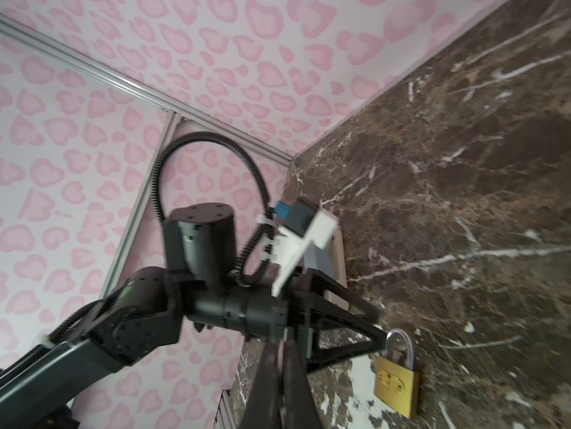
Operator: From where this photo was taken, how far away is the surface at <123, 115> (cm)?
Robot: about 71.0 cm
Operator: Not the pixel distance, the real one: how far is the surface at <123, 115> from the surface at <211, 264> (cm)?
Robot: about 70.3 cm
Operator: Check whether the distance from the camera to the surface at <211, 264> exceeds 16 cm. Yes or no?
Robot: yes
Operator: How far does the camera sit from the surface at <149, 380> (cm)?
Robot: about 67.2 cm
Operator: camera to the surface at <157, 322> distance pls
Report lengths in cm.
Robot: about 22.7 cm
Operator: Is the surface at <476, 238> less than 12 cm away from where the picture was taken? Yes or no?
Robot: no
